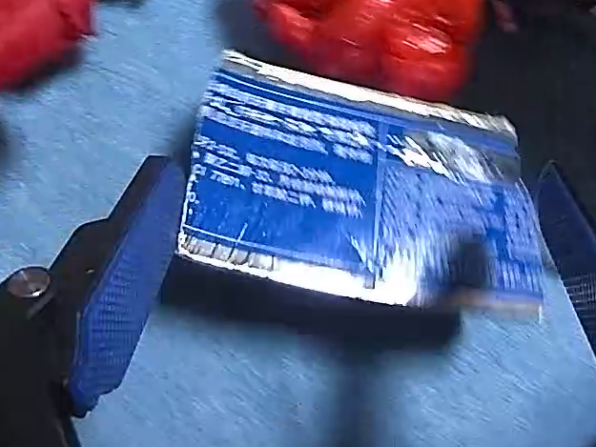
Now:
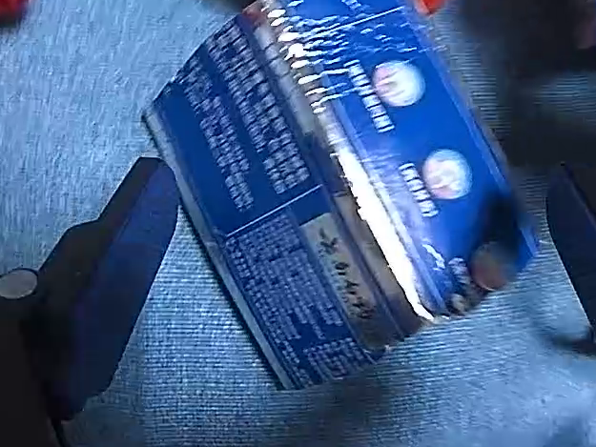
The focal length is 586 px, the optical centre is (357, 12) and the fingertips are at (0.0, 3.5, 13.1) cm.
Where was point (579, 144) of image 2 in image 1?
[565, 140]
